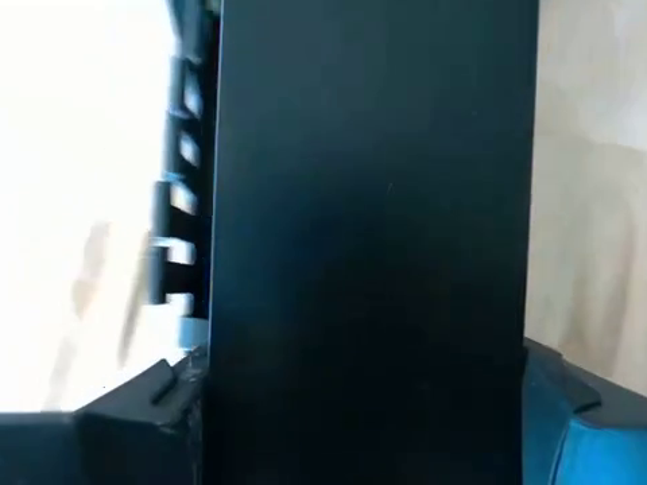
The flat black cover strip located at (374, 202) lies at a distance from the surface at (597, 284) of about 0.097 meters.
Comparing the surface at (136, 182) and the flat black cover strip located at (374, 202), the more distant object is the surface at (136, 182).
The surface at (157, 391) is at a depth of 0.061 meters.
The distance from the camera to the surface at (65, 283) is 0.148 meters.
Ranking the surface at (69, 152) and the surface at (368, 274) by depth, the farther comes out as the surface at (69, 152).
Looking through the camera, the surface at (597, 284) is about 0.136 meters away.
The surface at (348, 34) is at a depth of 0.079 meters.
